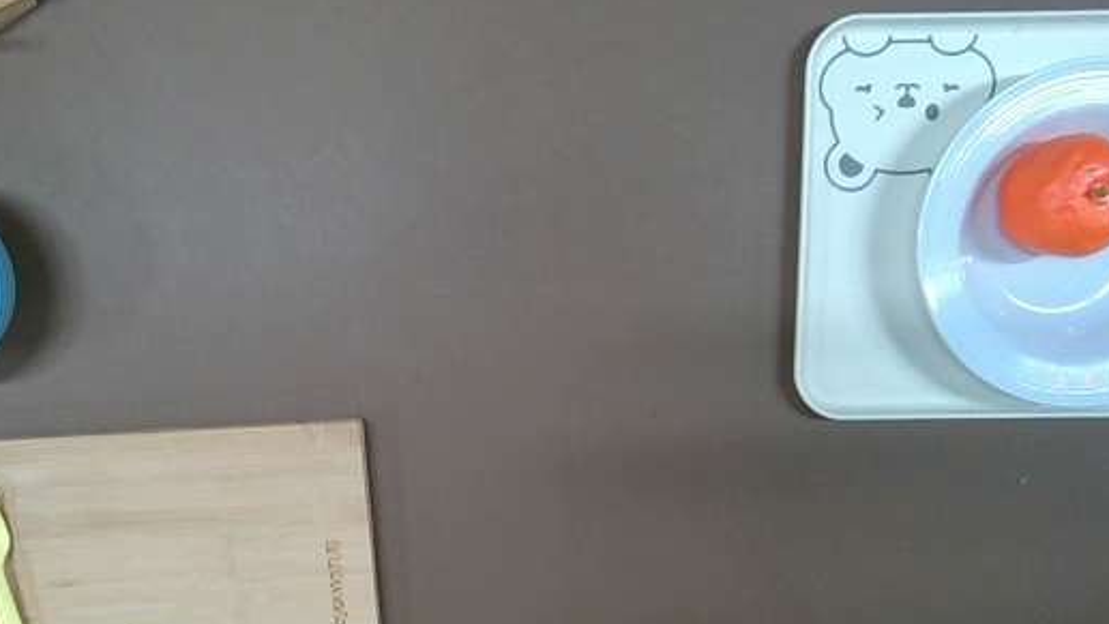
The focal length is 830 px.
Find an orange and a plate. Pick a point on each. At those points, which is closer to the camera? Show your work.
Orange: pixel (1073, 191), depth ≈ 49.5 cm
Plate: pixel (1028, 314), depth ≈ 56.0 cm
Comparison: 49.5 < 56.0
Answer: orange
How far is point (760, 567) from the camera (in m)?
0.591
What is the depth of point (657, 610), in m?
0.598
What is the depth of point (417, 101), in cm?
55.5
